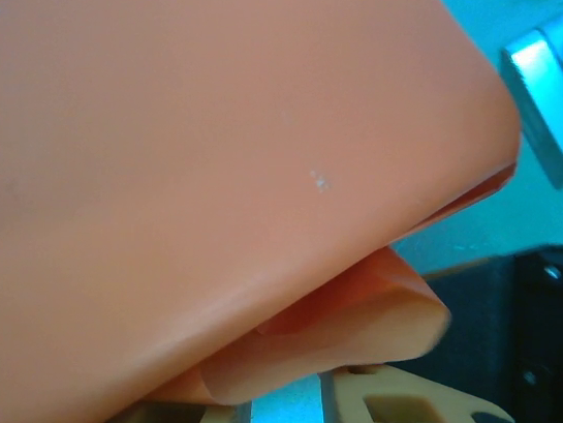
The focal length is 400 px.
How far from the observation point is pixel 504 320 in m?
0.10

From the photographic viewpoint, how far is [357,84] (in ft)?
0.22

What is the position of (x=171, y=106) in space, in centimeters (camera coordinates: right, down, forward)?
(-1.6, -1.6, 6.1)

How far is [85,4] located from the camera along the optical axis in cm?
6.3

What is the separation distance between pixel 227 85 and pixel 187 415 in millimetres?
56

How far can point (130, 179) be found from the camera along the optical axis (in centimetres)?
5.7

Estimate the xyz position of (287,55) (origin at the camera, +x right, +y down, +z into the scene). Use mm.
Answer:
(1, -25, 66)

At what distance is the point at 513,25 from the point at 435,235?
158mm

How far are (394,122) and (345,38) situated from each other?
17 millimetres

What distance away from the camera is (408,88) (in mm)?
68

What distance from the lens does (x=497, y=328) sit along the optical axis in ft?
0.31

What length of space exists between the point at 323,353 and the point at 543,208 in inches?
8.07

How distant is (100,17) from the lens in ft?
0.21

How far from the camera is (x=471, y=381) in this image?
0.10 metres

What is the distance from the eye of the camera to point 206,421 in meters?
0.06

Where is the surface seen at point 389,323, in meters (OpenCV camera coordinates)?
(0.018, 0.019, 0.068)
